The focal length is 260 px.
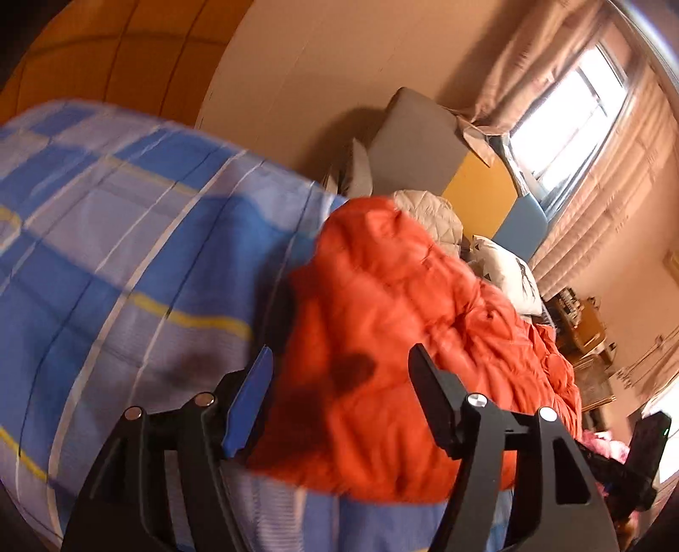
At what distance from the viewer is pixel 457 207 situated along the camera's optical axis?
106.7 cm

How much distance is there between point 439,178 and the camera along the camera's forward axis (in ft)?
3.25

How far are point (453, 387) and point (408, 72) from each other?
1409mm

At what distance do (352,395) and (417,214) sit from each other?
83.9 cm

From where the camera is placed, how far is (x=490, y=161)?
967mm

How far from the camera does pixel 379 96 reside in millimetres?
1047

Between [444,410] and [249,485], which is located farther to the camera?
[249,485]

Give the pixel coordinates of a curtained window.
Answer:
(568,115)

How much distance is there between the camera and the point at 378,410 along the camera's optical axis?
0.12 meters

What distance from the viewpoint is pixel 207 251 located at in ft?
0.71

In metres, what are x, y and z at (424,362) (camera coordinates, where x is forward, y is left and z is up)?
(0.097, -0.034, -0.032)

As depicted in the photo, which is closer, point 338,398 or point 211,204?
point 338,398

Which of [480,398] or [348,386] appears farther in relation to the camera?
[348,386]

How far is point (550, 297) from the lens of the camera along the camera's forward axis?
4.947 feet

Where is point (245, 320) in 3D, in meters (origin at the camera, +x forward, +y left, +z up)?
(0.190, 0.072, -0.029)

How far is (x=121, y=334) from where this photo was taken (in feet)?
0.42

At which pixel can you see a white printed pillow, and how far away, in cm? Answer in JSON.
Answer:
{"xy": [509, 272], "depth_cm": 87.5}

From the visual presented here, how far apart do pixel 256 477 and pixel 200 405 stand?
0.317ft

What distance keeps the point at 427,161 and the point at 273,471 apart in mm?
1113
